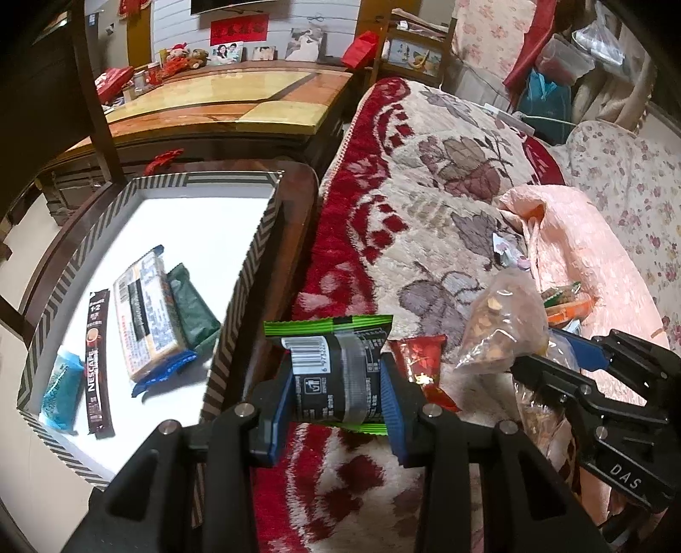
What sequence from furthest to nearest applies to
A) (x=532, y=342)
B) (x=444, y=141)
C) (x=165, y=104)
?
1. (x=165, y=104)
2. (x=444, y=141)
3. (x=532, y=342)

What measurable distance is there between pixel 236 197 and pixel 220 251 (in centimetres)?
8.7

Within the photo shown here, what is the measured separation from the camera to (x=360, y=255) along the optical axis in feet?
0.898

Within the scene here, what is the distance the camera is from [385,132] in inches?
15.41

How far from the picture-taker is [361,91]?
1.074m

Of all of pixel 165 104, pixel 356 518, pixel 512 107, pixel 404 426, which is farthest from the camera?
pixel 512 107

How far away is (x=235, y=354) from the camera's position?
183mm

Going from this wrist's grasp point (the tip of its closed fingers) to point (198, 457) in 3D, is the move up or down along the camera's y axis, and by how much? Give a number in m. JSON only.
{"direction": "down", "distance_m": 0.018}

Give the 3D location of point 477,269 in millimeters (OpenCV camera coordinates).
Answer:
(169, -29, 282)

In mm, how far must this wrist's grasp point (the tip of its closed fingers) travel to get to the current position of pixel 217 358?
75

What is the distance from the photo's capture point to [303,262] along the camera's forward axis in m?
0.264

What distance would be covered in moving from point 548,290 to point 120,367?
0.459 m

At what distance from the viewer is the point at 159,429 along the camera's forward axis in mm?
61

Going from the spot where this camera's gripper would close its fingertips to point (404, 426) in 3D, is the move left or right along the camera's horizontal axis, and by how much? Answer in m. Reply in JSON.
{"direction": "right", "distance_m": 0.021}

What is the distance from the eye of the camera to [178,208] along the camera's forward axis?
26.9 cm

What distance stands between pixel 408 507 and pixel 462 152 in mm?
511

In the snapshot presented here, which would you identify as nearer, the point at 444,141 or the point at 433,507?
the point at 433,507

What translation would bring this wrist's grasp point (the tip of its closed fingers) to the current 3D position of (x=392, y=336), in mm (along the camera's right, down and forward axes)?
(46, 1, 82)

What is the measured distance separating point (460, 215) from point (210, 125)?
50.7 cm

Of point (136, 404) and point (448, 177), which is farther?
point (448, 177)

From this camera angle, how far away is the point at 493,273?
11.17 inches

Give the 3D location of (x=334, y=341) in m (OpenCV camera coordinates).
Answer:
(-0.001, 0.021, 0.113)

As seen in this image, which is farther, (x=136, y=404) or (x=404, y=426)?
(x=136, y=404)

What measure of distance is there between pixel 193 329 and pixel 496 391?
0.270m

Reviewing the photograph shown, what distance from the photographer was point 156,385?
6.21 inches

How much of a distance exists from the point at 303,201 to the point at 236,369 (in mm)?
203

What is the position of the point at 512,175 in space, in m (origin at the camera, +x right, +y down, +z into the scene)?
(0.338, -0.228, 0.382)
